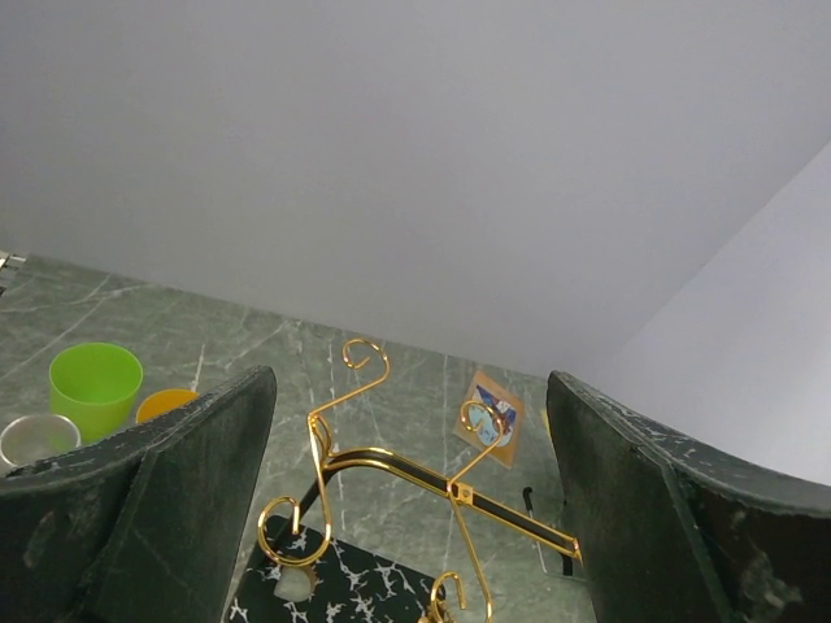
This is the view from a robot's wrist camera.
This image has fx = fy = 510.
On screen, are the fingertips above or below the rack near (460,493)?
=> Above
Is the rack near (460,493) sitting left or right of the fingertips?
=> Right
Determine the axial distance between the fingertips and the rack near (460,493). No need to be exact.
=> Approximately 0.10 m
